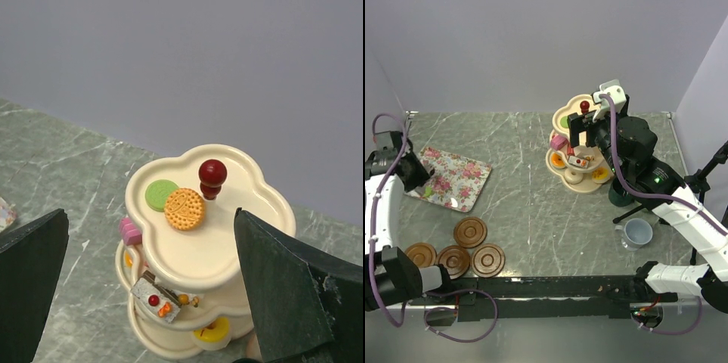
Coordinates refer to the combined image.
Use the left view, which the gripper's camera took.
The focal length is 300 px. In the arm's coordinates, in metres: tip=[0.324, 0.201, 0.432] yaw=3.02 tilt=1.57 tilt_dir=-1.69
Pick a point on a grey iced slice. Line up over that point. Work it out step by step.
Grey iced slice: pixel (158, 296)
Going straight down, the gripper lands at: (134, 358)
Offset right in the picture ≈ 0.023 m
Offset up in the picture ≈ 0.041 m
Picture right, in the arm's axes = (cos(yaw), sin(yaw)) = (cos(3.02), sin(3.02)) = (-0.993, 0.121)
Picture up, in the arm's axes = (-sin(yaw), cos(yaw)) = (-0.121, -0.993)
Move = offset right × picture right + offset up × picture up = 0.023 × (-0.993, 0.121) + 0.041 × (-0.121, -0.993) = (-0.028, -0.038) m
New position = tip + move = (0.324, 0.201) + (-0.028, -0.038) = (0.296, 0.163) m
Distance to move = √((-0.028)² + (-0.038)²) = 0.047 m
Lined up already (within 0.02 m)? 0.047 ≥ 0.02, so no
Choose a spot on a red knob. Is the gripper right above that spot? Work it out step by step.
Red knob: pixel (212, 175)
Going straight down, the gripper lands at: (134, 358)
Offset right in the picture ≈ 0.063 m
Offset up in the picture ≈ 0.112 m
Picture right, in the arm's axes = (cos(yaw), sin(yaw)) = (cos(3.02), sin(3.02)) = (-0.993, 0.121)
Picture up, in the arm's axes = (-sin(yaw), cos(yaw)) = (-0.121, -0.993)
Move = offset right × picture right + offset up × picture up = 0.063 × (-0.993, 0.121) + 0.112 × (-0.121, -0.993) = (-0.076, -0.104) m
New position = tip + move = (0.324, 0.201) + (-0.076, -0.104) = (0.248, 0.097) m
Distance to move = √((-0.076)² + (-0.104)²) = 0.129 m
Lined up (within 0.02 m)? 0.129 ≥ 0.02, so no
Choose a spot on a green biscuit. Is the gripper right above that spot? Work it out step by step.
Green biscuit: pixel (162, 195)
Going straight down, the gripper lands at: (134, 358)
Offset right in the picture ≈ 0.020 m
Offset up in the picture ≈ 0.139 m
Picture right, in the arm's axes = (cos(yaw), sin(yaw)) = (cos(3.02), sin(3.02)) = (-0.993, 0.121)
Picture up, in the arm's axes = (-sin(yaw), cos(yaw)) = (-0.121, -0.993)
Move = offset right × picture right + offset up × picture up = 0.020 × (-0.993, 0.121) + 0.139 × (-0.121, -0.993) = (-0.037, -0.136) m
New position = tip + move = (0.324, 0.201) + (-0.037, -0.136) = (0.287, 0.065) m
Distance to move = √((-0.037)² + (-0.136)²) = 0.141 m
Lined up (within 0.02 m)? 0.141 ≥ 0.02, so no
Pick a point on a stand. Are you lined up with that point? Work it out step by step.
Stand: pixel (216, 258)
Going straight down, the gripper lands at: (134, 358)
Offset right in the picture ≈ 0.079 m
Offset up in the picture ≈ 0.060 m
Picture right, in the arm's axes = (cos(yaw), sin(yaw)) = (cos(3.02), sin(3.02)) = (-0.993, 0.121)
Picture up, in the arm's axes = (-sin(yaw), cos(yaw)) = (-0.121, -0.993)
Move = offset right × picture right + offset up × picture up = 0.079 × (-0.993, 0.121) + 0.060 × (-0.121, -0.993) = (-0.086, -0.050) m
New position = tip + move = (0.324, 0.201) + (-0.086, -0.050) = (0.238, 0.151) m
Distance to move = √((-0.086)² + (-0.050)²) = 0.099 m
Lined up (within 0.02 m)? 0.099 ≥ 0.02, so no
